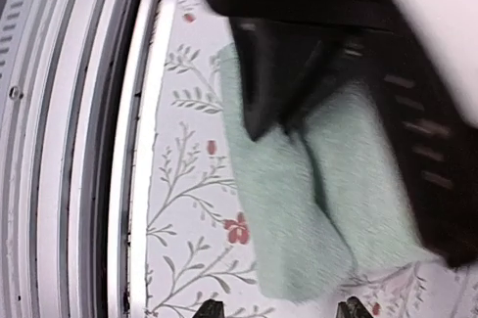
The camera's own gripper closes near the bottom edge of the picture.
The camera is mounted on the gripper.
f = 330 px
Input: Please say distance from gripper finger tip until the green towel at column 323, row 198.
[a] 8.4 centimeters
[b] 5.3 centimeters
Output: a
